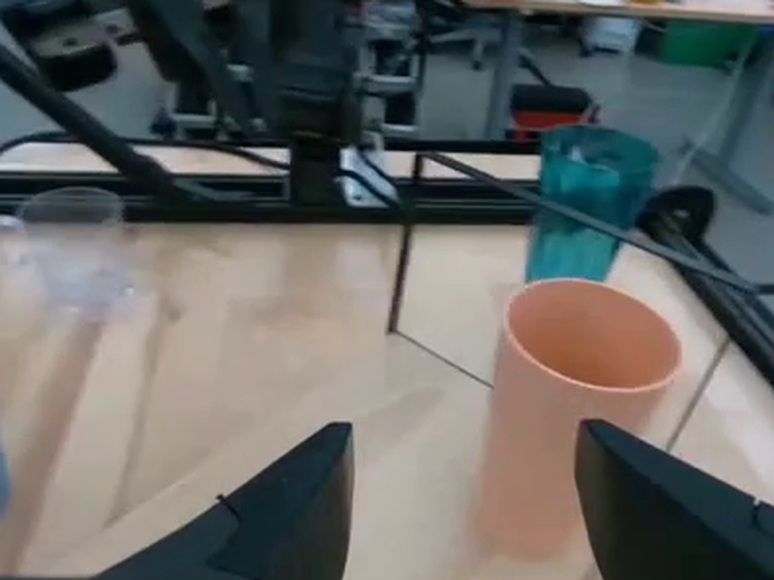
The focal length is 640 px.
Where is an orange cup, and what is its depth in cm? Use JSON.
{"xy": [588, 355], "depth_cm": 30.6}
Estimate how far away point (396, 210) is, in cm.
65.9
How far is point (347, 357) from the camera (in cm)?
50.0
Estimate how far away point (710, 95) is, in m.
3.82
